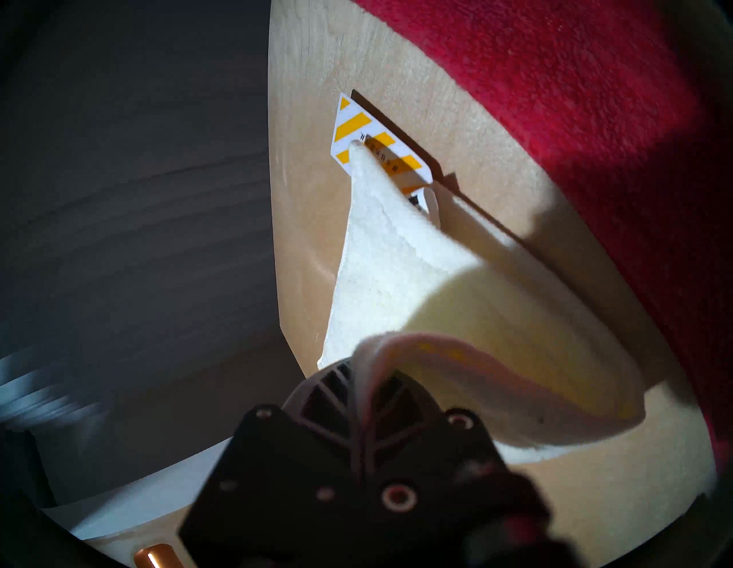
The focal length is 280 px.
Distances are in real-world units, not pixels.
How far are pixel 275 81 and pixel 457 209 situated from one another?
211 millimetres

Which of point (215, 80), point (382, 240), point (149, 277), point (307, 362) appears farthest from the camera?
point (149, 277)

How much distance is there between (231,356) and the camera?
6.354 feet

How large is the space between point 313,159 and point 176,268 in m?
1.08

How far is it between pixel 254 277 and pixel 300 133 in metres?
1.25

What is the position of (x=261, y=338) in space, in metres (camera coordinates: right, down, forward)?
(-0.724, 0.409, 1.965)

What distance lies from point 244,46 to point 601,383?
0.88 meters

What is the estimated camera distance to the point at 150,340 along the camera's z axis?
1.30 m

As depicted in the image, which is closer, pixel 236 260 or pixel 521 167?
pixel 521 167

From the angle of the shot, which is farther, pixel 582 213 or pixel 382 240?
pixel 382 240

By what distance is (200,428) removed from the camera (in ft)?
5.75

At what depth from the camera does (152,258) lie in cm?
93.4

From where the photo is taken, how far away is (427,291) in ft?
0.48

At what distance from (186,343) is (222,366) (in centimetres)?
54.7

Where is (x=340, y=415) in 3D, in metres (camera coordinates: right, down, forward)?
(-0.007, 0.040, 0.082)

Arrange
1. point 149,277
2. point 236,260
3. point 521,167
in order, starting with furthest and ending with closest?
point 236,260 > point 149,277 > point 521,167

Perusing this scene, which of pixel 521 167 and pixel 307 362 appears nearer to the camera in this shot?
pixel 521 167

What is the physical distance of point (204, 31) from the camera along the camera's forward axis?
505 millimetres

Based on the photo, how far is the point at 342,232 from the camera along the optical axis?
0.22 meters

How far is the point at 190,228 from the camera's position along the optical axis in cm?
92.9

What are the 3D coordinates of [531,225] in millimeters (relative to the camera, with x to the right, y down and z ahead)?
(59, -20, 93)

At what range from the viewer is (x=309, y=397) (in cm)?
8.6

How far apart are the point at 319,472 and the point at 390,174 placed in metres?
0.12
